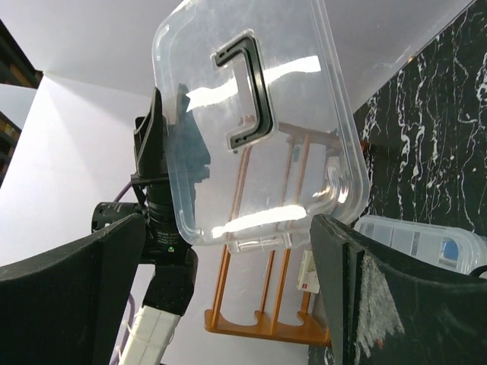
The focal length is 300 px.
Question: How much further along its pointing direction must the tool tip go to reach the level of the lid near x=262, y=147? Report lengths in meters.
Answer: 0.068

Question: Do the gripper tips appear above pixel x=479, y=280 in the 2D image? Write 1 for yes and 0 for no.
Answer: 1

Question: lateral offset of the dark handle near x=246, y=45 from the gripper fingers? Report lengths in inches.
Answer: right 0.5

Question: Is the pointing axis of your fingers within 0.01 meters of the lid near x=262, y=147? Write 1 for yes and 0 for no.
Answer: 0

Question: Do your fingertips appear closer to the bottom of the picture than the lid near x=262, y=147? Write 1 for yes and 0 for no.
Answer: 1

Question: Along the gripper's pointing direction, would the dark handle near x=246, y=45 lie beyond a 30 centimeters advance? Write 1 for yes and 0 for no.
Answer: 0

